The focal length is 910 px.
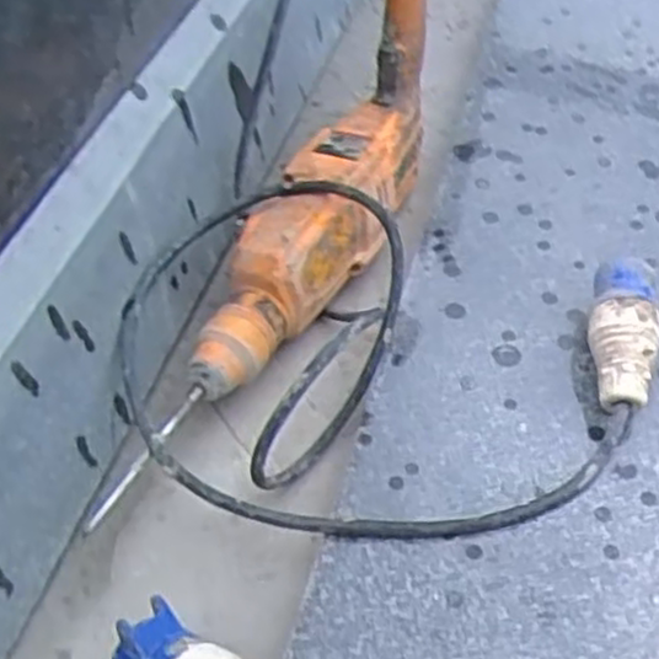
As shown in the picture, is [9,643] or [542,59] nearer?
[9,643]

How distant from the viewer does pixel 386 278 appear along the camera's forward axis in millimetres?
739

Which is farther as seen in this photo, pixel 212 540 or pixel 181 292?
pixel 181 292

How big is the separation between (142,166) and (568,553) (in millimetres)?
374

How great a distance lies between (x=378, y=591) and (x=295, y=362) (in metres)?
0.21

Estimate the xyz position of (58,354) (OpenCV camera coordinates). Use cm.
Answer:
(-16.2, 1.5, 55.4)

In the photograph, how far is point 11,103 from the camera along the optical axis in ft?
1.71

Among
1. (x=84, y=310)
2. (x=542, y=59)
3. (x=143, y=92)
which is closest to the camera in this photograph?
(x=84, y=310)

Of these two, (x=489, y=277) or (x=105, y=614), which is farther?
(x=489, y=277)

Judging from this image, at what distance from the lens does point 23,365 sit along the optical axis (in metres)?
0.52

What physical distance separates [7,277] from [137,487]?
0.512 feet

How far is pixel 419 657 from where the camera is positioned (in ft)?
1.61

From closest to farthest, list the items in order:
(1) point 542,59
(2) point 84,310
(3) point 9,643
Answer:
(3) point 9,643, (2) point 84,310, (1) point 542,59

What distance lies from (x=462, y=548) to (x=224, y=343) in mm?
208

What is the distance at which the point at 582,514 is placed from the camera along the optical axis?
0.55m

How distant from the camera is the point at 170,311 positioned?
670mm

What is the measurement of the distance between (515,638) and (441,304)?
25.5cm

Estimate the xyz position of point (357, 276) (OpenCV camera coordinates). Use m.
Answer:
(0.022, -0.042, 0.717)

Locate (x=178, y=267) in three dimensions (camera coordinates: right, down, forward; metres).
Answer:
(-0.110, -0.045, 0.672)

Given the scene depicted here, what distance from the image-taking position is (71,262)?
56.1 cm

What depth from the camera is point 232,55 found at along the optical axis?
2.487ft

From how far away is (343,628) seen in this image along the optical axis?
501 millimetres

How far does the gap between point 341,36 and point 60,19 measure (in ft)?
1.56
